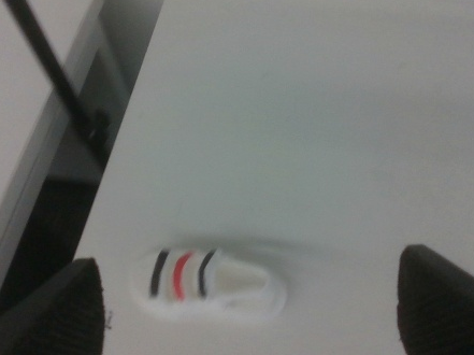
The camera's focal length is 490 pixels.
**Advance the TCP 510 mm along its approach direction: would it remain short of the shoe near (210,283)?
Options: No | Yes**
No

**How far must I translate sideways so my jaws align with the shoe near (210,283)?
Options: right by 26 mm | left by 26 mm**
left by 26 mm

